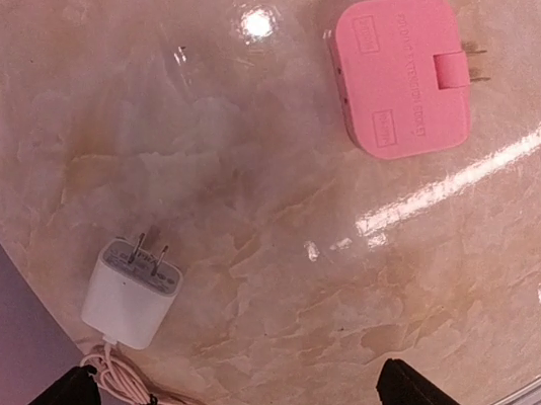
1. If the pink charger and the plug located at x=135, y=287 swapped places, which one would move rightward in the picture, the plug or the pink charger?
the plug
2. To push the pink charger away from the plug, should I put my hand on the right or left side of the pink charger, as seen from the camera?
left
